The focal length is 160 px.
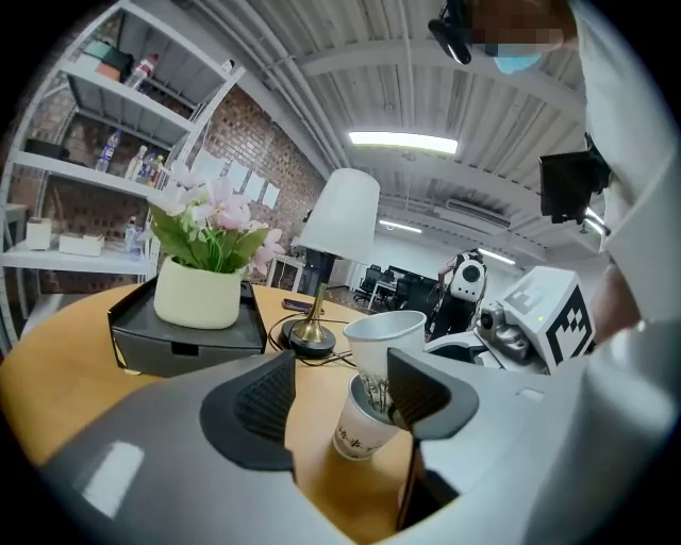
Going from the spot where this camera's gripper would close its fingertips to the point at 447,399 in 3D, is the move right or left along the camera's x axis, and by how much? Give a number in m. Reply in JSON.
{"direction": "right", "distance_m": 0.040}

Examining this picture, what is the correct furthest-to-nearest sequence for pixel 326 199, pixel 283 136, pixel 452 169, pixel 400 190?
1. pixel 400 190
2. pixel 452 169
3. pixel 283 136
4. pixel 326 199

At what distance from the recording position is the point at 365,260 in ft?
1.006

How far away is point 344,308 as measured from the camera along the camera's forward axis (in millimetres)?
746

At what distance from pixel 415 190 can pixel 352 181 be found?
3.642m

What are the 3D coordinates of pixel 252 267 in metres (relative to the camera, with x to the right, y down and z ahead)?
(-0.157, -0.008, 0.269)

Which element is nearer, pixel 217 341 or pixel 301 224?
pixel 217 341

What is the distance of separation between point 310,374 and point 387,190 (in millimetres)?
4071

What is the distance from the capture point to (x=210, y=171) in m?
1.130

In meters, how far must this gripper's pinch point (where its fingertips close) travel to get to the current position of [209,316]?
0.185

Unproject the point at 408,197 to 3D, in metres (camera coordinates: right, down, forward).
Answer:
(1.443, -1.581, 3.072)

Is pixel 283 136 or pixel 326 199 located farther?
pixel 283 136

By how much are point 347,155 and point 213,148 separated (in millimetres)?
2192

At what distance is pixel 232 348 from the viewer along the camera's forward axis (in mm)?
166

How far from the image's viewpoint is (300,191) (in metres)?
2.397

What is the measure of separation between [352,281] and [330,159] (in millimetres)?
3703

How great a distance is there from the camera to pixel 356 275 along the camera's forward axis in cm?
520.0

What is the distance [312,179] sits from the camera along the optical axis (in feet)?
8.346

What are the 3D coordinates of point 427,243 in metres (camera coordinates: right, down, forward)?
(2.648, -0.876, 4.482)

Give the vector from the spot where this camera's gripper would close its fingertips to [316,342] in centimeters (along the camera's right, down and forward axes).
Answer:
(-5.7, 9.5, 21.1)

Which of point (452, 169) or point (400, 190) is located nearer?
point (452, 169)

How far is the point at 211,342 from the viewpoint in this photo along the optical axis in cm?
15.4

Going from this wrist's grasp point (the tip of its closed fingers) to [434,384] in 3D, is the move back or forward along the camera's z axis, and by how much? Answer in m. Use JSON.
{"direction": "back", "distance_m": 0.047}

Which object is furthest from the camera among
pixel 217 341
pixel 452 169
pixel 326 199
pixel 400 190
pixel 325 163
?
pixel 400 190

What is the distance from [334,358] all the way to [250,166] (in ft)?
6.799

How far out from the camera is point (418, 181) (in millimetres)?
2766

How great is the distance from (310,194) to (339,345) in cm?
278.0
